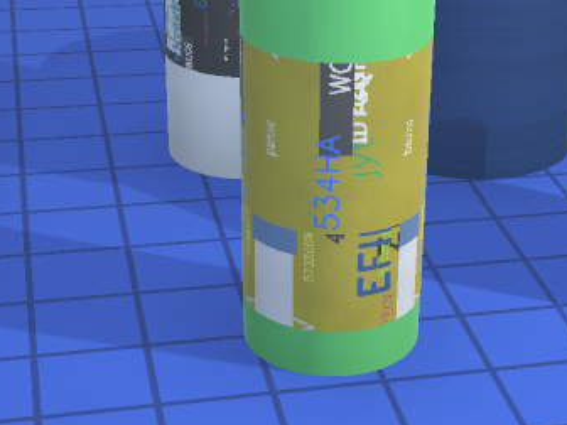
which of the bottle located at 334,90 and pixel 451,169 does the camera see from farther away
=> Pixel 451,169 lies farther out.
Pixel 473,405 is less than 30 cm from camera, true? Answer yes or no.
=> no
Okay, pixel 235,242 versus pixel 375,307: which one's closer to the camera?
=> Looks like pixel 375,307.
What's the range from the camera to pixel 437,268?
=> Roughly 47.5 cm from the viewpoint.
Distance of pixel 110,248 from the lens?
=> 48.8 cm from the camera.
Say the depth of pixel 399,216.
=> 40.0 cm or so.
